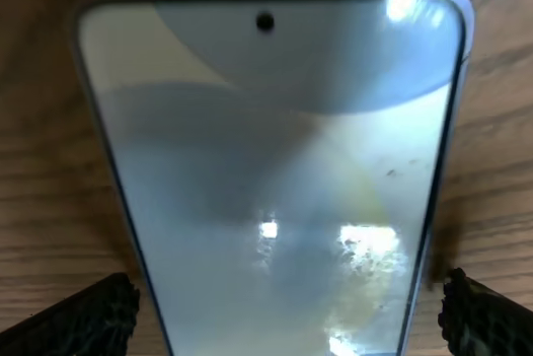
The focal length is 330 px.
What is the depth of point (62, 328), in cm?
6.8
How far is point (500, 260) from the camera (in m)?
0.097
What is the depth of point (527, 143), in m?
0.080
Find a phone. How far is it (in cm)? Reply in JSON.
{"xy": [275, 100], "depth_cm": 6.6}
